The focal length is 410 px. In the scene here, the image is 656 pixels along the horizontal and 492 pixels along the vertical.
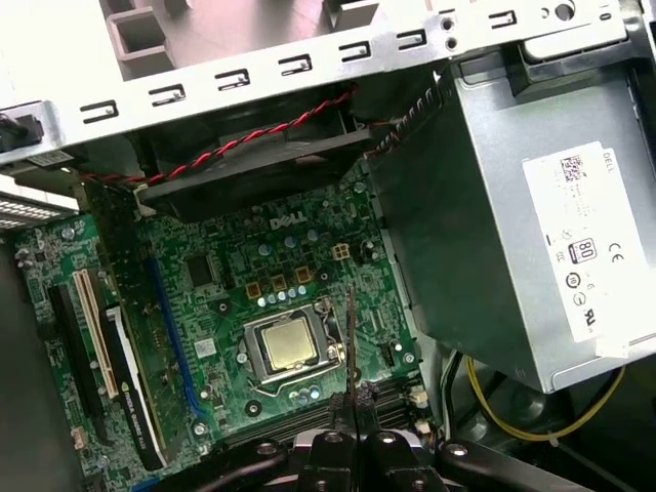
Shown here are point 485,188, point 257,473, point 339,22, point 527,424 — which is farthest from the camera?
point 527,424

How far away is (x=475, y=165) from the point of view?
0.166m

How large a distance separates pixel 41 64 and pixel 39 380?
0.219m

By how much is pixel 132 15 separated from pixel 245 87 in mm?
179

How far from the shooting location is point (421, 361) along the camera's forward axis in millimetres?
313

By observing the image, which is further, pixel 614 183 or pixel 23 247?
pixel 23 247

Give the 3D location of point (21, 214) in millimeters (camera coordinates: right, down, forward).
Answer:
(-181, -21, 236)

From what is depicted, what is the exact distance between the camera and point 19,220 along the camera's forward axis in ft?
0.807

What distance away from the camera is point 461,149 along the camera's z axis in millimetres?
172

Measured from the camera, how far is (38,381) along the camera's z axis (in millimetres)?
256

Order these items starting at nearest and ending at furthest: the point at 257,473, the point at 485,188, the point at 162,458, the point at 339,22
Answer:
the point at 257,473, the point at 485,188, the point at 162,458, the point at 339,22

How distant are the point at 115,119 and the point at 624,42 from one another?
0.195m

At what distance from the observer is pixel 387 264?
0.997 feet

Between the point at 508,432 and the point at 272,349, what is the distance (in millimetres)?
171

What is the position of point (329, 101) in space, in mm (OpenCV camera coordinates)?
(0, -55, 151)

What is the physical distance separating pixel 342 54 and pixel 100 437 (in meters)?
0.279

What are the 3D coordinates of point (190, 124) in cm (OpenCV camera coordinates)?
(-4.8, -4.4, 14.1)

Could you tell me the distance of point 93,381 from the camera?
26.7cm

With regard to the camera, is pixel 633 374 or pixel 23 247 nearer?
pixel 633 374

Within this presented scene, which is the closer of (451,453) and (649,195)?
(451,453)

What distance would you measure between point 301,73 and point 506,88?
0.087 m

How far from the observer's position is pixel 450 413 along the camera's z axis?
302 millimetres

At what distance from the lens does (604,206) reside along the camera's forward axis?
0.170 m
